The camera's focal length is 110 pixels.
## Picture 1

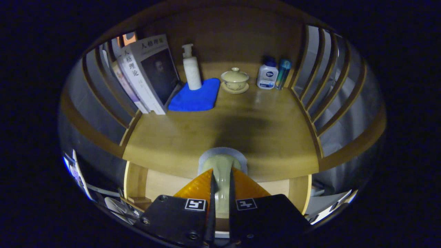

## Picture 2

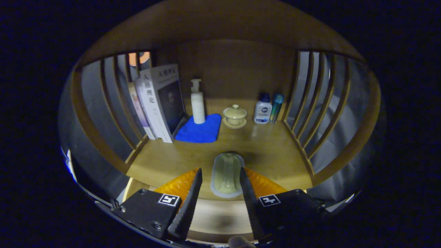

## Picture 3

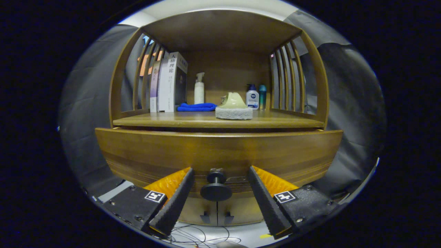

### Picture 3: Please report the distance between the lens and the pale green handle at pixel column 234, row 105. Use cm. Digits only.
19.8

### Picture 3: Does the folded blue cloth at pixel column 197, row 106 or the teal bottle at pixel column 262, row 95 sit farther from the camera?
teal bottle

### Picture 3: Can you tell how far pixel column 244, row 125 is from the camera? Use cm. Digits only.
18.0

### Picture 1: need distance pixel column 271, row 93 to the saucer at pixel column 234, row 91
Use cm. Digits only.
13.4

